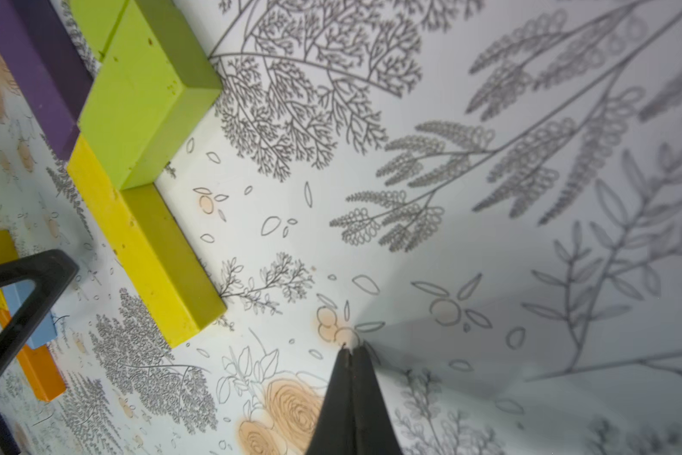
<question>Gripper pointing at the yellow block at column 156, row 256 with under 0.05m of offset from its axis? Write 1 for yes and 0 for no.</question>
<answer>0</answer>
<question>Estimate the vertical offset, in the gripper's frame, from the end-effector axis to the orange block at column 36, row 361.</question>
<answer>Down by 0.148m</answer>
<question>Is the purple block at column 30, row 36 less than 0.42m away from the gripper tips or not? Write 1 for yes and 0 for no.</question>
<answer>1</answer>
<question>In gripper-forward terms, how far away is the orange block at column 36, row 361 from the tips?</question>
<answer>0.106m</answer>
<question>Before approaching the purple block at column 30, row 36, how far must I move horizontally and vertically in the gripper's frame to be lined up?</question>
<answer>Left by 0.129m / up by 0.090m</answer>
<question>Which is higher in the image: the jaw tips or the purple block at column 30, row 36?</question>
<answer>The purple block at column 30, row 36</answer>
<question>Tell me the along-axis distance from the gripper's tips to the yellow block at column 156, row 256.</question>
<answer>0.029m</answer>
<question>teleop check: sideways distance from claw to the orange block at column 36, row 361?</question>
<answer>Left by 0.281m</answer>
